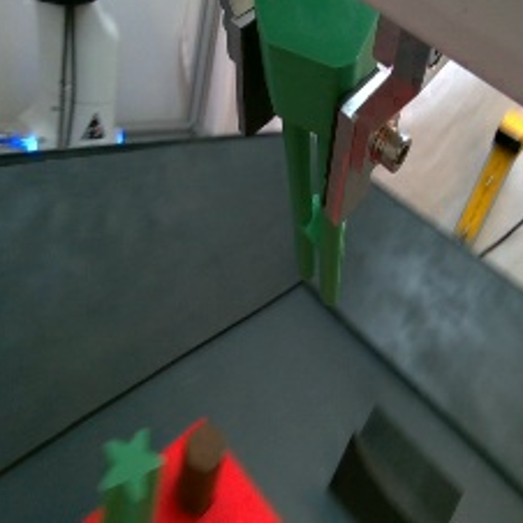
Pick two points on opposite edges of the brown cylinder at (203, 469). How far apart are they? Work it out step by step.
Actual size ≈ 2.7 cm
Edge pixels: (184, 464), (218, 473)
Size in pixels = √((218 - 184)² + (473 - 464)²) = 35 px
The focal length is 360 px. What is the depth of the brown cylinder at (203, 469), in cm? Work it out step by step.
Depth = focal length × actual size / size in pixels = 360 × 2.7 / 35 = 27.8 cm
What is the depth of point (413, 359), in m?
0.580
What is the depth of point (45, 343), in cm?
35.5
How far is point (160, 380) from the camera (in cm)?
44.2
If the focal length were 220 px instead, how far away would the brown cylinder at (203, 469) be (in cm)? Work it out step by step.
Depth = focal length × actual size / size in pixels = 220 × 2.7 / 35 = 17.0 cm
